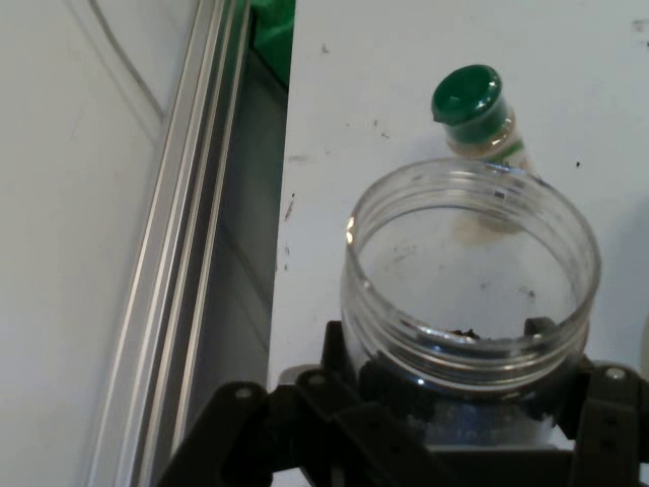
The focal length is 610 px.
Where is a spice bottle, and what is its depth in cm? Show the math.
Position in the image: (472, 109)
Edge pixels: (447, 137), (513, 113)
Span in pixels = √((513 - 447)² + (137 - 113)²) = 70 px
Physical span ≈ 3.8 cm
Depth = focal length · physical span / span in pixels = 610 · 3.8 / 70 = 33.1 cm
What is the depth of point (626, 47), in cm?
41.0
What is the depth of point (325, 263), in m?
0.46
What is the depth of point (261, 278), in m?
0.84
